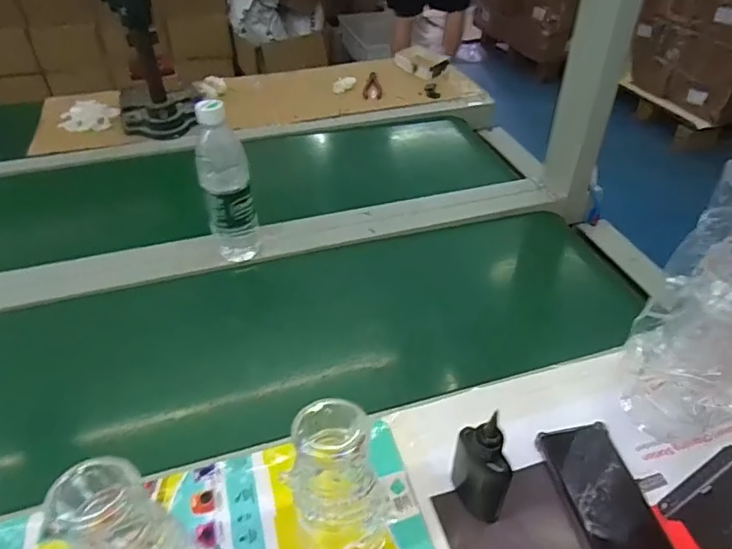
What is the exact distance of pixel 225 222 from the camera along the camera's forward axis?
0.73 metres

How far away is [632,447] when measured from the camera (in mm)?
537

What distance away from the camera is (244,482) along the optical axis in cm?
51.6

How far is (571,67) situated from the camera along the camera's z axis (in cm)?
80.8

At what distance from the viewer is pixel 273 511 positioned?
496mm

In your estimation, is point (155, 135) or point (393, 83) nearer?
point (155, 135)

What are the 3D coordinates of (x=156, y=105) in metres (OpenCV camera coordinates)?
(-0.421, -0.342, 1.069)

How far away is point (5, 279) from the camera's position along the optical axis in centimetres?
79.4

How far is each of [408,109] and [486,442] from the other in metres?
0.92

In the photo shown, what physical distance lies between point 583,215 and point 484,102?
40.9 centimetres

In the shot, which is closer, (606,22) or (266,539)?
(266,539)

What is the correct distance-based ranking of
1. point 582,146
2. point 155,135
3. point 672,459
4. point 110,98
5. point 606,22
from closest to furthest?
point 672,459
point 606,22
point 582,146
point 155,135
point 110,98

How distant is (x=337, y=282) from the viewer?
37.50 inches

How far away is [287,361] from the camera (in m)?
0.99

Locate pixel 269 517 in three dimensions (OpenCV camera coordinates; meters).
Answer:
(-0.090, 0.227, 0.492)

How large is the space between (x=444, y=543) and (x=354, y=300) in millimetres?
535

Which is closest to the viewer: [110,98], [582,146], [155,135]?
[582,146]

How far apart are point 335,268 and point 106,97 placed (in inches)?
28.95

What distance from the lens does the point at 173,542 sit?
0.38 m

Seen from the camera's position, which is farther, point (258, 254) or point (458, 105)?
point (458, 105)

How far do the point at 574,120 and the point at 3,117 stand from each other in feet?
3.75

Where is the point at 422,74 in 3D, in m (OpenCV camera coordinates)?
(0.139, -0.490, 1.284)

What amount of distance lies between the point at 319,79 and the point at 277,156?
8.88 inches
